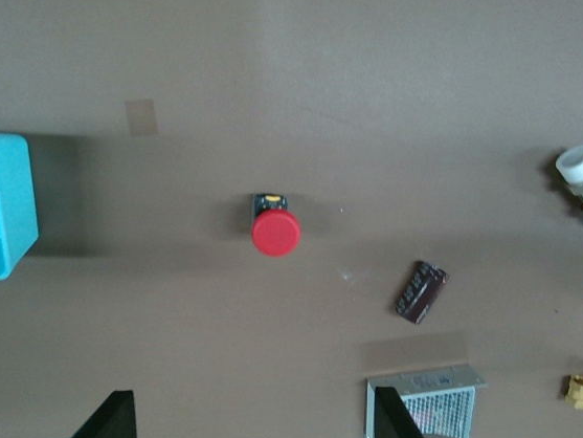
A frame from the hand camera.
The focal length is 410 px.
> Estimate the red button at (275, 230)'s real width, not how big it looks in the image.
1.5 inches
